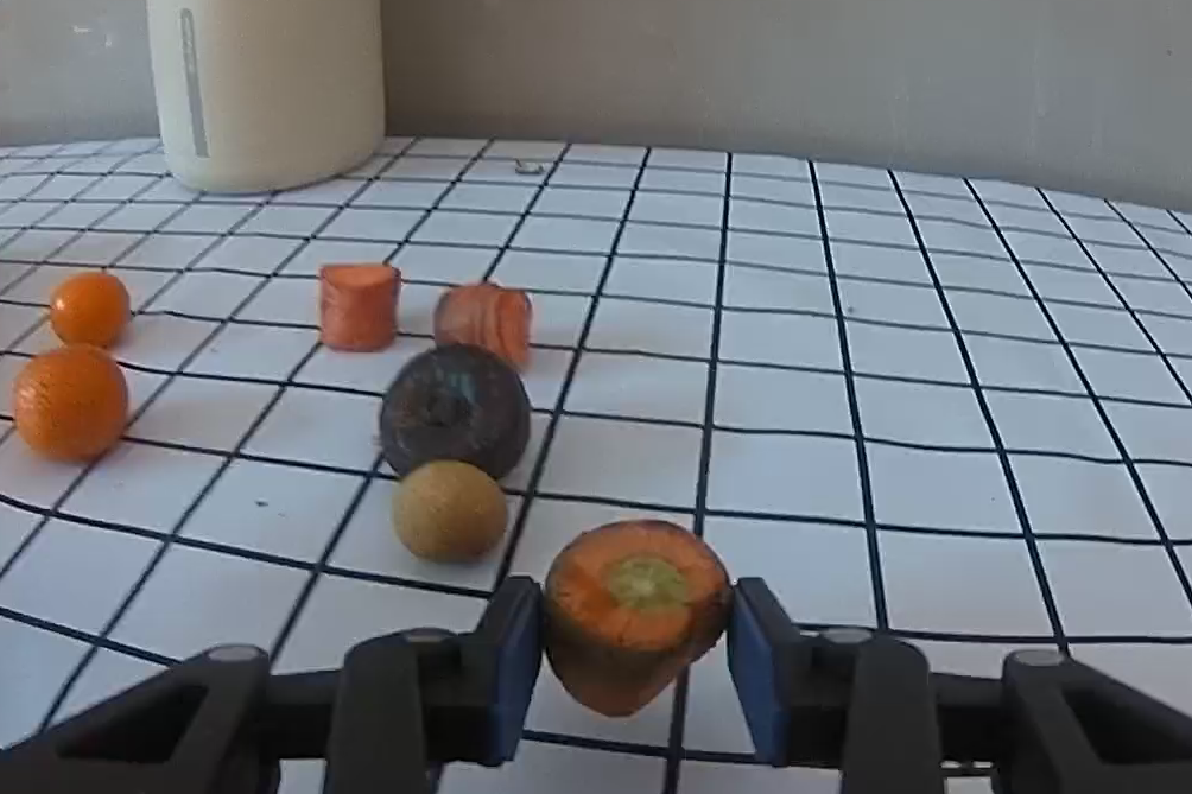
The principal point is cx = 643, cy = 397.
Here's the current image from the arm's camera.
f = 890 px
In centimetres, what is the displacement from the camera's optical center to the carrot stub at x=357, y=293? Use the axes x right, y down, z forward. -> (-9.8, -3.4, 30.0)
